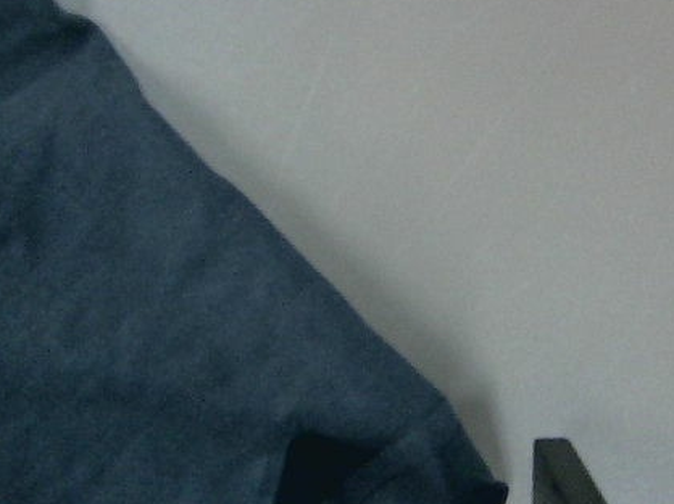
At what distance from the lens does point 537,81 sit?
6.87 inches

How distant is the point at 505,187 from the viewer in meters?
0.168

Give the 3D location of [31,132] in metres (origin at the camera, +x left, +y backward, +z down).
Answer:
(0.066, -0.162, -0.026)

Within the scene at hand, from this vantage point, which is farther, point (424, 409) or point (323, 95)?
point (323, 95)

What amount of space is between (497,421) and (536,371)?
0.045 ft

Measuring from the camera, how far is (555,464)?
13.5 cm

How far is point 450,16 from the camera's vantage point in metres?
0.179

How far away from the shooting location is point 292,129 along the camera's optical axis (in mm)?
170

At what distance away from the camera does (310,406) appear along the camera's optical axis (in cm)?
15.4

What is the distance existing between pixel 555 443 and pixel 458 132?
71 mm

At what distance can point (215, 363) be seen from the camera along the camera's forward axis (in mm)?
157

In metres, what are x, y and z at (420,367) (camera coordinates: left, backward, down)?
(-0.018, -0.161, 0.025)

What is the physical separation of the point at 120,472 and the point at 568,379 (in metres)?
0.095

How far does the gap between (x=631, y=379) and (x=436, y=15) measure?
0.097 metres

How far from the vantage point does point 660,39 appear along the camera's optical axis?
0.179 metres

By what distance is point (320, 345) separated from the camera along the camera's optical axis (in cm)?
15.6

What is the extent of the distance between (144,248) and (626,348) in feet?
0.353

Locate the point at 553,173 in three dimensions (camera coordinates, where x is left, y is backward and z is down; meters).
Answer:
(-0.050, -0.169, -0.018)

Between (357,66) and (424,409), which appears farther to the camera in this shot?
(357,66)

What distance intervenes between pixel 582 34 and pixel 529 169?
0.039m
